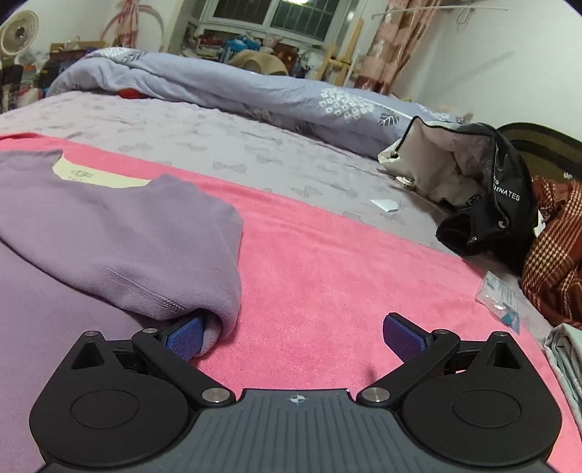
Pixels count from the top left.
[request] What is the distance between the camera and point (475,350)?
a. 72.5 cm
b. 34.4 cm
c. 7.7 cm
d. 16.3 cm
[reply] c
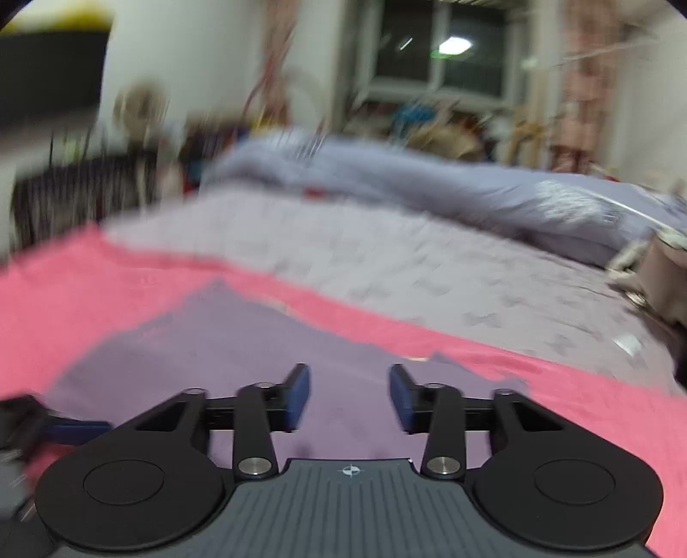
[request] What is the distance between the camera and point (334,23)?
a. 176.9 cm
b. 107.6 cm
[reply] a
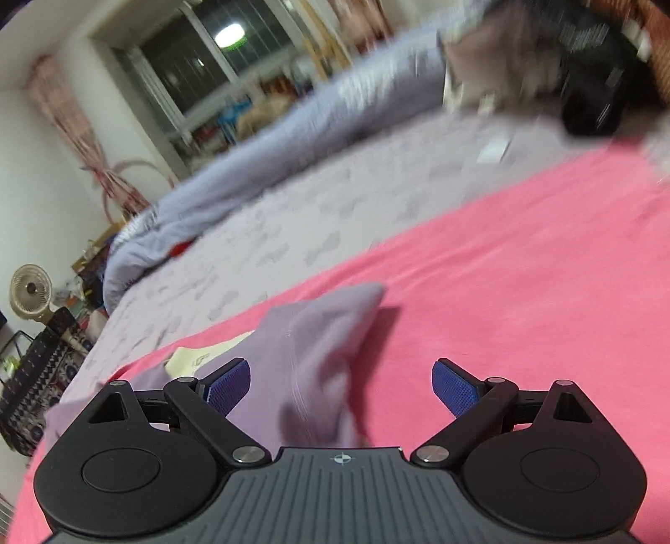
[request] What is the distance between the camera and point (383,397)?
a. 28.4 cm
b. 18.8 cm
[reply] b
